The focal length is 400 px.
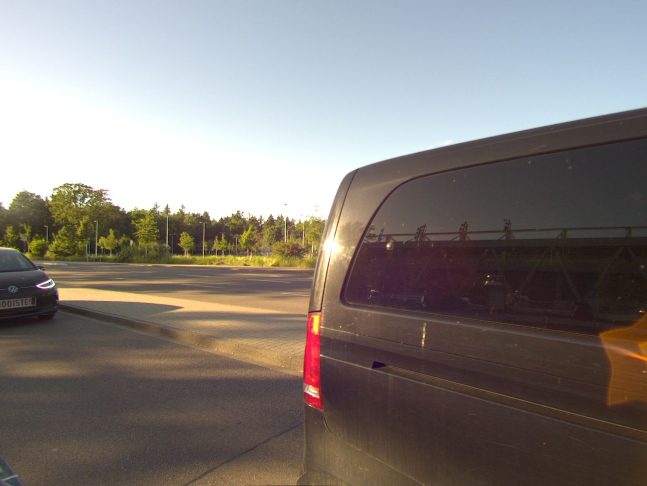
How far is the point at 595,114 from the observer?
3.96 feet

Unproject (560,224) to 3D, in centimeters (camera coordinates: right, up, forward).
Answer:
(69, 5, 122)

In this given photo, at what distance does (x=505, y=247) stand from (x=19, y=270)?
9940 millimetres

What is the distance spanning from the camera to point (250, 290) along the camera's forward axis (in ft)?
48.0

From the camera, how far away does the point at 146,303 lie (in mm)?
9491

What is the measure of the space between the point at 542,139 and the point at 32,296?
9.15m

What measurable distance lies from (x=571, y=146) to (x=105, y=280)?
2187 cm

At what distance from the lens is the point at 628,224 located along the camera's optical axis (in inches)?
43.5

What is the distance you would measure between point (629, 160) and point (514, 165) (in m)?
0.27

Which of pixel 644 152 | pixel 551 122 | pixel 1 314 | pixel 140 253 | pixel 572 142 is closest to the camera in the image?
pixel 644 152

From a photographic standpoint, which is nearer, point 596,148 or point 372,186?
point 596,148

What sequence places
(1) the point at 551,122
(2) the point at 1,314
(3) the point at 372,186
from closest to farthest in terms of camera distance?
(1) the point at 551,122 < (3) the point at 372,186 < (2) the point at 1,314

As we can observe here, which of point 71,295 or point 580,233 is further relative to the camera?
point 71,295

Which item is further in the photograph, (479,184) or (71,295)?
(71,295)

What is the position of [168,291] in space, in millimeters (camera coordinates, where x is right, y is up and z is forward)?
(-5675, -1712, 14350)

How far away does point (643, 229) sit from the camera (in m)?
1.12

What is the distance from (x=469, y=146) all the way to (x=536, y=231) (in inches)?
13.6

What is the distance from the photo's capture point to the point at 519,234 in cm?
130

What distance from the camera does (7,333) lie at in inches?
270

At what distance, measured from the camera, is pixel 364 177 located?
1.61 meters

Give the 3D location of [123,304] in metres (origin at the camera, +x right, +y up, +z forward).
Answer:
(-4.94, -1.47, 9.63)

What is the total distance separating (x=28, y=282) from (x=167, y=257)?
39.3m

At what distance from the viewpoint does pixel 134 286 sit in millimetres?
16558
